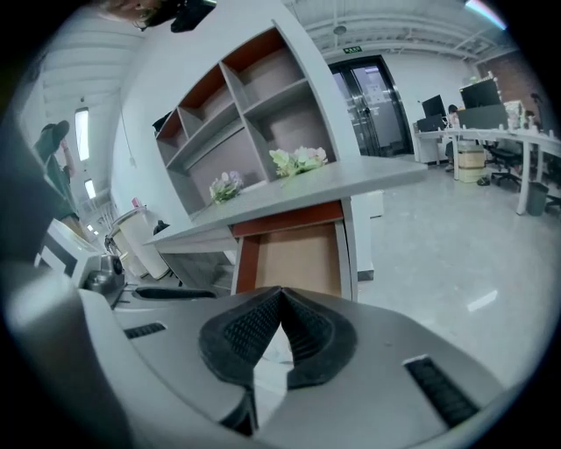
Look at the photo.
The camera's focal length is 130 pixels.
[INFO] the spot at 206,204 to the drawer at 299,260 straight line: 82.8 cm.
